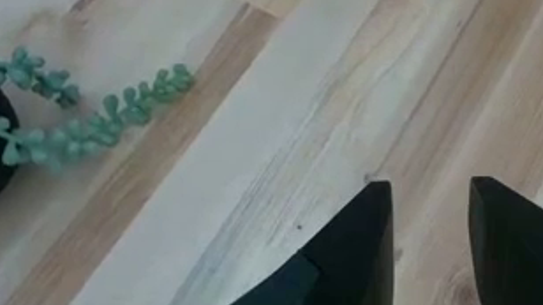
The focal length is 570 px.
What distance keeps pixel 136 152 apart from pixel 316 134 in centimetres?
10.2

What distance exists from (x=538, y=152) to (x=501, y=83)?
44mm

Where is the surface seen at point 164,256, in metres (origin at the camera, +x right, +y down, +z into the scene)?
(-0.052, 0.052, 0.310)

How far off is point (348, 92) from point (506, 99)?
8.8 cm

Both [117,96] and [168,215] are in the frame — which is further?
[117,96]

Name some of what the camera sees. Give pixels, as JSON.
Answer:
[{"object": "green strand", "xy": [76, 145]}]

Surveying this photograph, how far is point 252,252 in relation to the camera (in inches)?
11.75

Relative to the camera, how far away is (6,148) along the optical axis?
1.006ft

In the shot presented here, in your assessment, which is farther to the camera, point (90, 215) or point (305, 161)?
point (90, 215)

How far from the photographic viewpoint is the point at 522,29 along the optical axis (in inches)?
11.99

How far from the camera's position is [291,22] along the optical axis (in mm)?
346

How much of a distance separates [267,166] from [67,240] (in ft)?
0.364

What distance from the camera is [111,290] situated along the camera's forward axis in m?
0.311

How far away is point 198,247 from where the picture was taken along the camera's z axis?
307 mm

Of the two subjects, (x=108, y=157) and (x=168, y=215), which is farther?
(x=108, y=157)

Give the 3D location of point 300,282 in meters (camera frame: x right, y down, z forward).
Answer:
(0.004, 0.015, 0.067)

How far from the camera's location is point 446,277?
26.8cm

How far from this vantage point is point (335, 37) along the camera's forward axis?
0.334 metres
